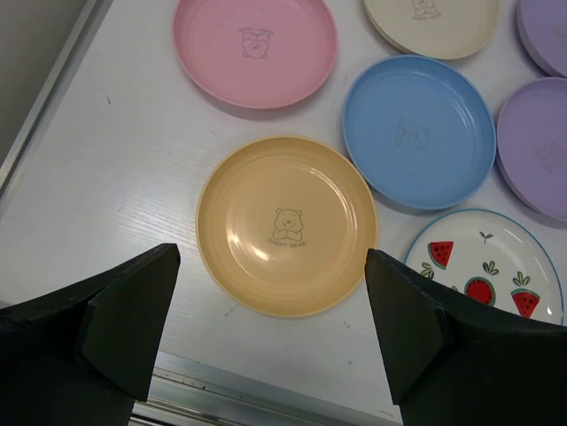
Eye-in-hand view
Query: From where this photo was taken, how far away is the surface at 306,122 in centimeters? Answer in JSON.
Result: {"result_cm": 43}
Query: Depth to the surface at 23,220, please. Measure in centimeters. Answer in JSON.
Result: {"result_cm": 36}
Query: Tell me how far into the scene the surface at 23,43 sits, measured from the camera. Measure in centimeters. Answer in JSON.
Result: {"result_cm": 40}
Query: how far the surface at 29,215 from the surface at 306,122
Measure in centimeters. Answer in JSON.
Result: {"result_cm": 32}
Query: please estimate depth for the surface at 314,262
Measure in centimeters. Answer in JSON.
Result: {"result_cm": 39}
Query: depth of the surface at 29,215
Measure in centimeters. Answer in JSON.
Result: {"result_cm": 37}
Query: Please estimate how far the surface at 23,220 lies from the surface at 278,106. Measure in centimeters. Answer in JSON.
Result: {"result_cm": 31}
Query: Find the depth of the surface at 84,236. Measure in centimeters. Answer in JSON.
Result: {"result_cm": 37}
